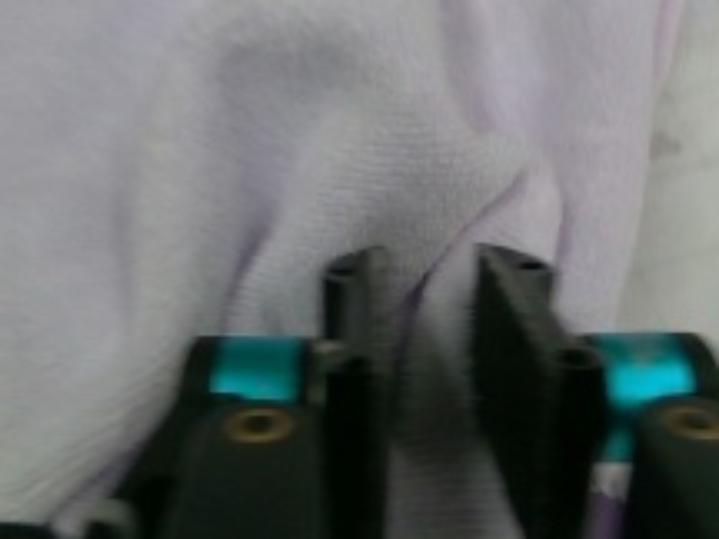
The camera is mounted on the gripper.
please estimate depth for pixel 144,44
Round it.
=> Approximately 17 centimetres
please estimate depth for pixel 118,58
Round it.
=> Approximately 17 centimetres
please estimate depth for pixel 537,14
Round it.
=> Approximately 16 centimetres
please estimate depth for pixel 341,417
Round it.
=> Approximately 8 centimetres
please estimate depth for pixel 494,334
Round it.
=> Approximately 10 centimetres
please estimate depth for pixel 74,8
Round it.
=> Approximately 17 centimetres
